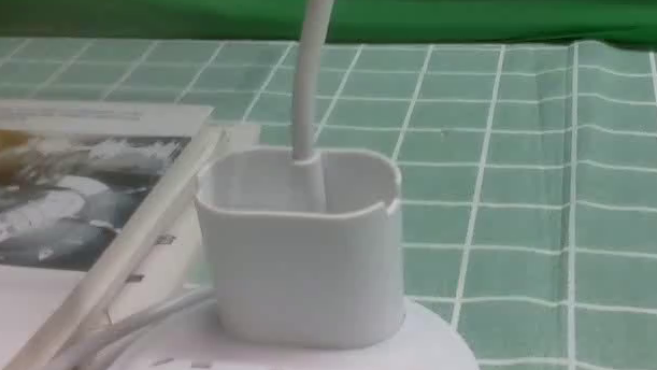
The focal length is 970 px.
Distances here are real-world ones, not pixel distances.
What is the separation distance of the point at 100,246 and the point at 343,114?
0.660ft

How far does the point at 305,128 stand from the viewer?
1.063 feet

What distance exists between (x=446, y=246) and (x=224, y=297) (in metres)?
0.136

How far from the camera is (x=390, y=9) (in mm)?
650

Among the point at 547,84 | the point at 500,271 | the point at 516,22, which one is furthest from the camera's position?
the point at 516,22

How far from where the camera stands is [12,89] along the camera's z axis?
2.018ft

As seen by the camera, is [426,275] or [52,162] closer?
[426,275]

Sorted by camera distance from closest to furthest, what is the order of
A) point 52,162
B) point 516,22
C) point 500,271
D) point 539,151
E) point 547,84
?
point 500,271, point 52,162, point 539,151, point 547,84, point 516,22

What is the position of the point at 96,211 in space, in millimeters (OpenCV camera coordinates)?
(-100, 12, 431)

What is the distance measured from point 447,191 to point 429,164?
0.098ft

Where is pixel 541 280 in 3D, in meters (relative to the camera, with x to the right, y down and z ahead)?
(0.093, 0.042, 0.418)

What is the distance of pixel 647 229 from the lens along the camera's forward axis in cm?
44.4

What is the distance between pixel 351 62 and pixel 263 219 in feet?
1.069

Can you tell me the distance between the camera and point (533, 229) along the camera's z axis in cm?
45.2

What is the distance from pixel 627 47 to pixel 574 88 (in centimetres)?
7.0

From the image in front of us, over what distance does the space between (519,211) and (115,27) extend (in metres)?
0.334

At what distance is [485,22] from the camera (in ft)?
2.087

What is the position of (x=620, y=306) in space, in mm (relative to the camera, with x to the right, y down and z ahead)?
(122, 51, 398)

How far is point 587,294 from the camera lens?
40.7 cm

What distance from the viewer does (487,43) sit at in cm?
63.7

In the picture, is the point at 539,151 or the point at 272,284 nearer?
the point at 272,284

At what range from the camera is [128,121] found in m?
0.500

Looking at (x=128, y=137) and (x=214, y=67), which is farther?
(x=214, y=67)
